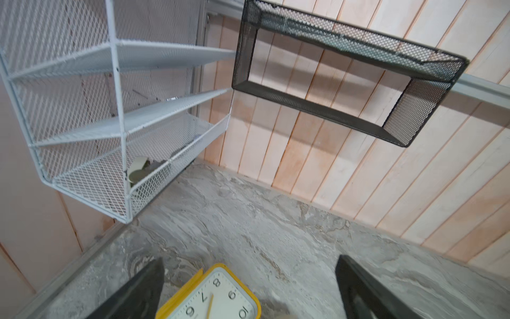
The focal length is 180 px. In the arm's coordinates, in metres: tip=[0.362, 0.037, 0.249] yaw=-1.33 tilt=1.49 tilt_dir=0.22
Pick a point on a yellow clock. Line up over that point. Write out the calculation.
Yellow clock: pixel (212, 295)
Going straight down, the gripper lands: below the image
Error right in the image ≈ -0.005 m
Error up in the image ≈ 0.070 m
Image right, in the arm's axes = (cos(yaw), sin(yaw)) = (cos(-1.33), sin(-1.33)) = (0.238, -0.971)
Image up, in the arm's axes = (-sin(yaw), cos(yaw)) = (0.971, 0.238)
Move = error right · image right + error up · image up = -0.005 · (0.238, -0.971) + 0.070 · (0.971, 0.238) = (0.067, 0.022) m
Target = tip + move = (0.362, 0.037) + (0.067, 0.022) = (0.429, 0.059) m
Length of the move = √(0.067² + 0.022²) = 0.071 m
Lined up before moving (within 0.02 m)? 0.071 ≥ 0.02, so no
